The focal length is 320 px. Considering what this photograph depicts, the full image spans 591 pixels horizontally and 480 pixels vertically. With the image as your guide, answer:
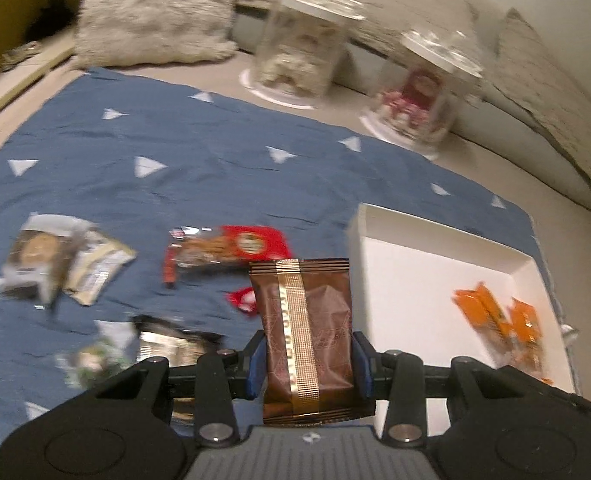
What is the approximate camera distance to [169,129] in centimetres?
41.7

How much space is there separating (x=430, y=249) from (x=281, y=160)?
24.2 cm

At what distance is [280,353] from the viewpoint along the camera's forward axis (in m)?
0.12

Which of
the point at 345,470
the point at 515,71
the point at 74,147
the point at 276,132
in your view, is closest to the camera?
the point at 345,470

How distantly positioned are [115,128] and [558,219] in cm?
108.2

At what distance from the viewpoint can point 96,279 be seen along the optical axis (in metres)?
0.25

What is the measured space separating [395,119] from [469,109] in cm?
33.7

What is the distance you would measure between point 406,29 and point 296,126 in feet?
1.50

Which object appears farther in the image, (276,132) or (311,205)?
(276,132)

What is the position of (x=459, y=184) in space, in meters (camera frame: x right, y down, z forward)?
(0.312, -0.111, 0.553)

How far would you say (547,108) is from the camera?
0.72m

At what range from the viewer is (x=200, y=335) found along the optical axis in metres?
0.25

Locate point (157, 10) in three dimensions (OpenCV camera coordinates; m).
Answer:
(-0.261, -0.435, 0.447)

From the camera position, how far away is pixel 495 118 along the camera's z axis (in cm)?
76.3

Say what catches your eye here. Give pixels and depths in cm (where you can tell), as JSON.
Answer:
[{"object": "white tray", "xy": [419, 260], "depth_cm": 40.5}, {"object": "blue cloth", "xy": [183, 174], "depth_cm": 37.6}, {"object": "fluffy cushion", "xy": [157, 7]}]

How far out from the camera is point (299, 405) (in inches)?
4.66

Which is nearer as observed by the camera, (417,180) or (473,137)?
(417,180)

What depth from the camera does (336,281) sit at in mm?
140
